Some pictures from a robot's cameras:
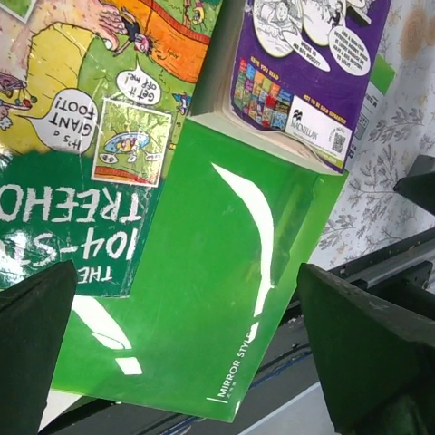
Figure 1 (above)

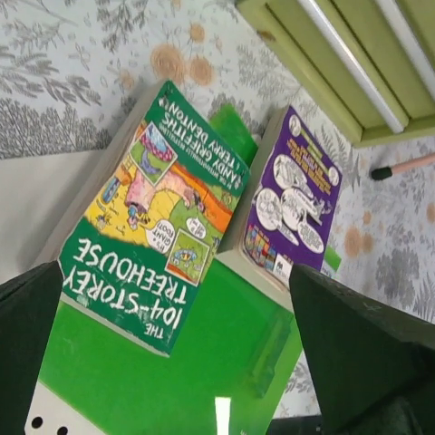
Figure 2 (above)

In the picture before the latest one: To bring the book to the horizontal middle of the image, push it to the left.
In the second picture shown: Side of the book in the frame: left.
